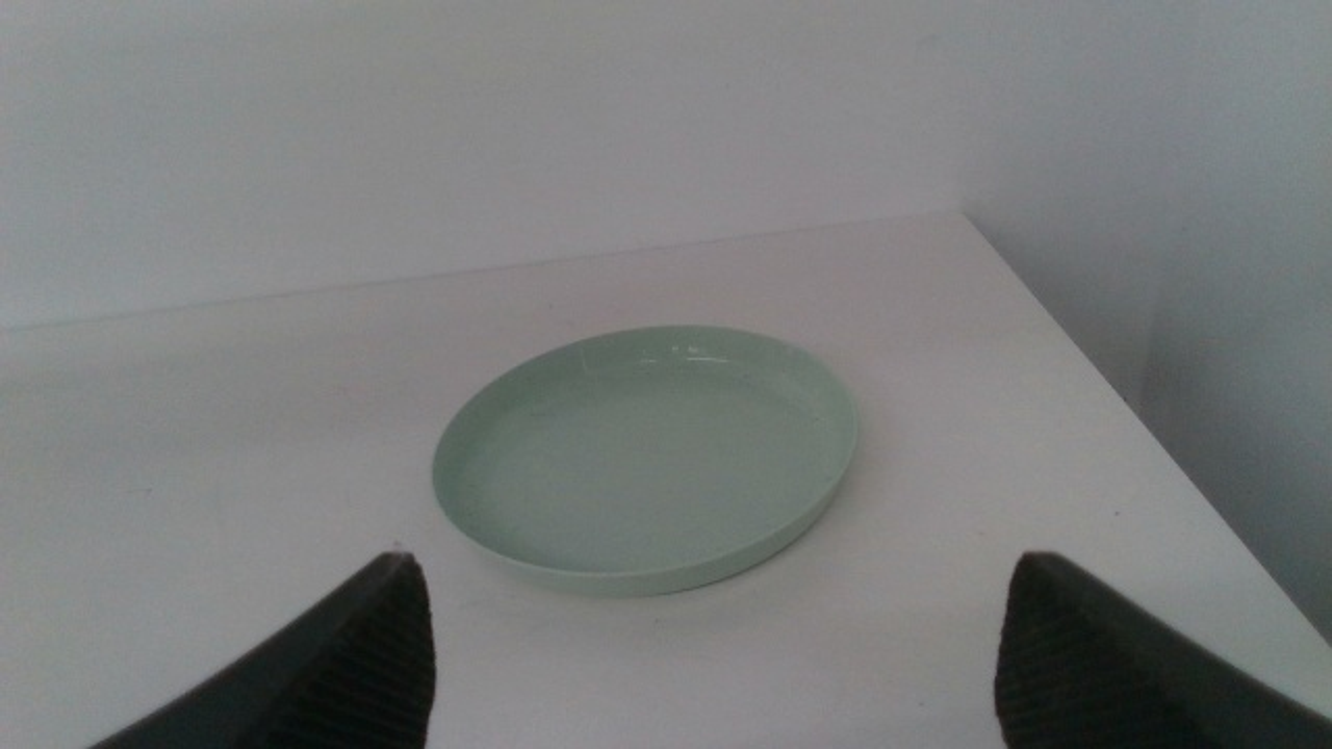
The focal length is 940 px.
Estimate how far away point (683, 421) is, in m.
0.450
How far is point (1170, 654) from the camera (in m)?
0.089
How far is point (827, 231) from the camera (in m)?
0.635
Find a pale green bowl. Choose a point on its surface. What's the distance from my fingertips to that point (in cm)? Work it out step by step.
Where the fingertips would meet: at (718, 623), depth ≈ 11.9 cm
Pale green bowl: at (650, 452), depth ≈ 43.1 cm
Ahead = object depth − fingertip depth = 43.1 − 11.9 = 31.2 cm
Right of the fingertips ≈ -1.4 cm
Down from the fingertips ≈ 0.5 cm
Total distance = √(ahead² + right² + down²) = √(31.2² + (-1.4)² + 0.5²) = 31.2 cm
